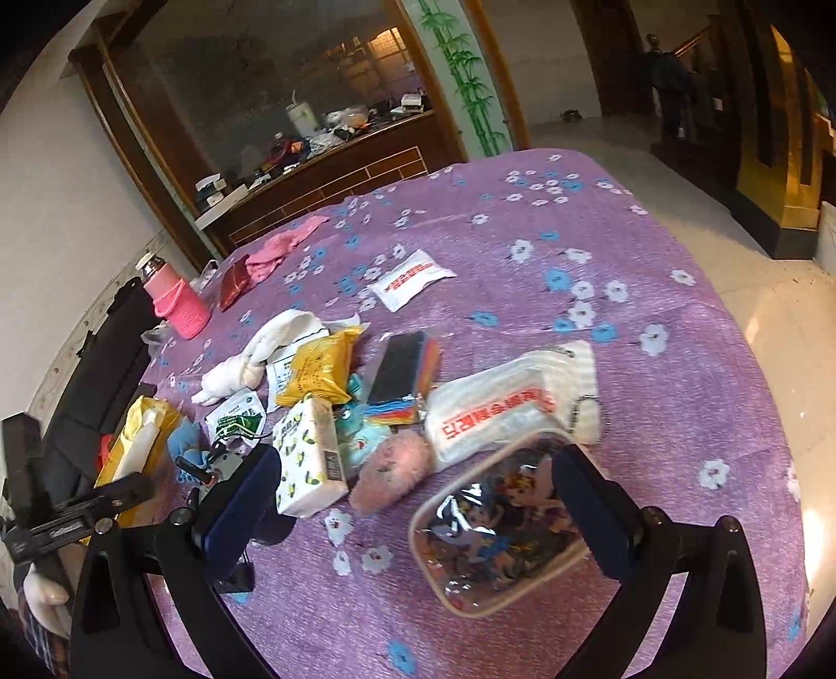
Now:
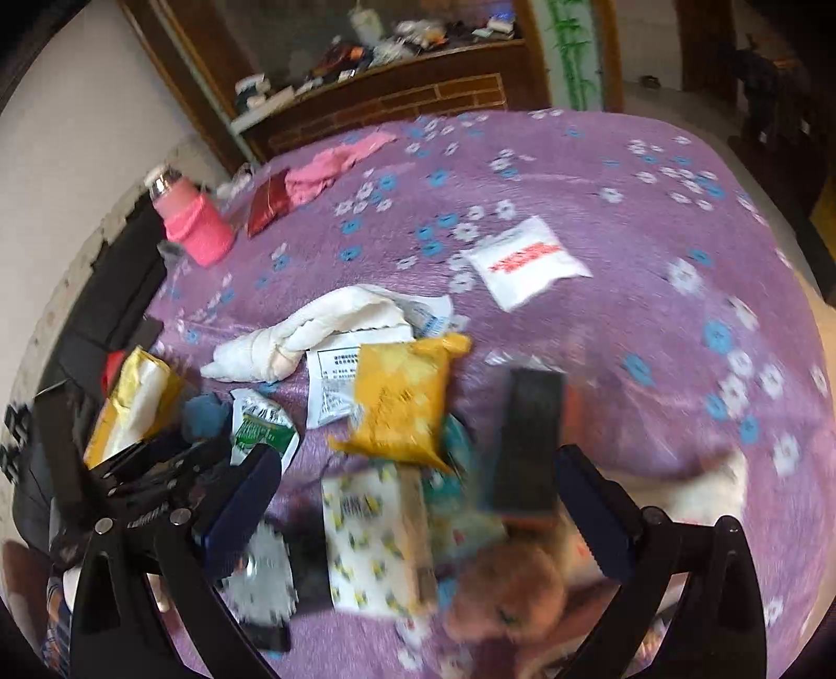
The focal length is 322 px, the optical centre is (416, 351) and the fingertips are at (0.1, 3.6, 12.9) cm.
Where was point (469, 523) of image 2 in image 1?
[367, 433]
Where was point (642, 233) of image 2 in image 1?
[500, 236]
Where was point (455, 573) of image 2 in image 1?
[360, 469]
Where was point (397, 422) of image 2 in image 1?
[313, 371]
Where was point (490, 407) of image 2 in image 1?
[375, 361]
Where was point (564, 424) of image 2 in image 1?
[426, 359]
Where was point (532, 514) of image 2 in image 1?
[397, 405]
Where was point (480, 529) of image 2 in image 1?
[374, 434]
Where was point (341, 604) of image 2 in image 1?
[282, 506]
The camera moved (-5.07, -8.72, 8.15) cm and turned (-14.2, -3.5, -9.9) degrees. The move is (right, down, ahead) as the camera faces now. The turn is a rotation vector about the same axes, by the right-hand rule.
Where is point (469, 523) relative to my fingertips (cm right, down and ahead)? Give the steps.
Same point in image 1: (367, 433)
Lens distortion: too large to triangulate
Depth ≈ 13.8 cm
Right of the camera ≈ 2.5 cm
Down from the camera ≈ 8.3 cm
From the fingertips = (right, down, depth) - fingertips = (2.5, 8.3, 13.8) - (0.1, 3.6, 12.9) = (2.4, 4.7, 0.9) cm
Would closing now pinch that exact spot? no
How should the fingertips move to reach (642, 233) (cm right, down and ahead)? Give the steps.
Same point in image 1: (500, 236)
Lens distortion: too large to triangulate
Depth ≈ 20.3 cm
Right of the camera ≈ 18.5 cm
Down from the camera ≈ -9.7 cm
From the fingertips = (right, down, depth) - fingertips = (18.5, -9.7, 20.3) - (0.1, 3.6, 12.9) = (18.4, -13.3, 7.4) cm
Would closing now pinch that exact spot? no
